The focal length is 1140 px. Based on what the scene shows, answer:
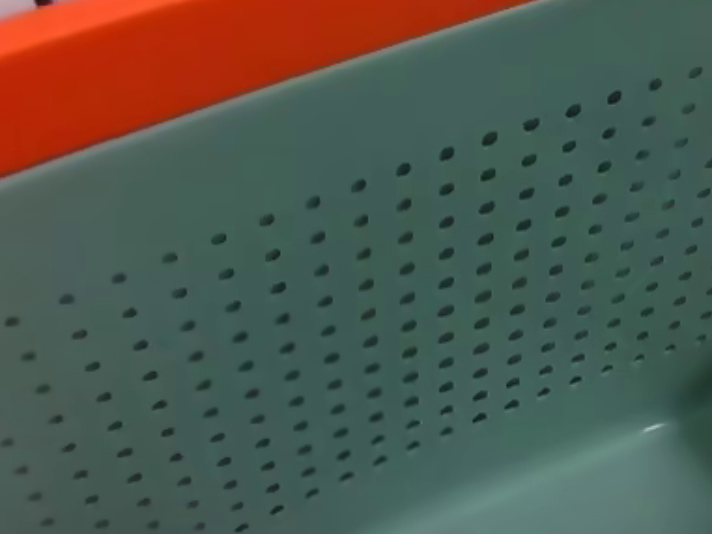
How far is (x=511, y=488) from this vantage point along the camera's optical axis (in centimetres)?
33.5

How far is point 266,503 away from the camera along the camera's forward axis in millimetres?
300

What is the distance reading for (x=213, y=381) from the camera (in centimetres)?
25.8

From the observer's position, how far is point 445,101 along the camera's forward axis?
22.4 centimetres

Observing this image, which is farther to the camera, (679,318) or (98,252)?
(679,318)

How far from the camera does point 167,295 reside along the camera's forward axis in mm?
232

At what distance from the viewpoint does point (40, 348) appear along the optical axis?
22.7 centimetres

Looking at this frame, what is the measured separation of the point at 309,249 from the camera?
239mm

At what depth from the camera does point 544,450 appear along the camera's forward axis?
33.8 centimetres

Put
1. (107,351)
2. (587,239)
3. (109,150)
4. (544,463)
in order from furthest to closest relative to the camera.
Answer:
(544,463)
(587,239)
(107,351)
(109,150)

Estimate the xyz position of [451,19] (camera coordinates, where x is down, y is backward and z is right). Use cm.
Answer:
(-4.6, -21.2, 1.8)

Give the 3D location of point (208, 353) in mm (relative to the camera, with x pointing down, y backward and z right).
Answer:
(19, -250, -32)

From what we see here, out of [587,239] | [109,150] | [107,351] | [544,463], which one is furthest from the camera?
[544,463]

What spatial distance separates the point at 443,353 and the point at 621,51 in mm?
91

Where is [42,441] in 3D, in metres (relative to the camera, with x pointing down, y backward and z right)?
(0.037, -0.246, -0.067)

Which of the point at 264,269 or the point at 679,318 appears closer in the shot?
the point at 264,269

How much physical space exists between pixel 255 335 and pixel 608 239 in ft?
0.299

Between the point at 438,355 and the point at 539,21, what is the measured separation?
97 millimetres

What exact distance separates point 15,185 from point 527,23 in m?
0.100

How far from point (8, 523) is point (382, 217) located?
4.32 inches

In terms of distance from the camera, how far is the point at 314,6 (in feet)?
0.662

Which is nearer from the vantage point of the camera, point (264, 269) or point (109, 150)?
point (109, 150)
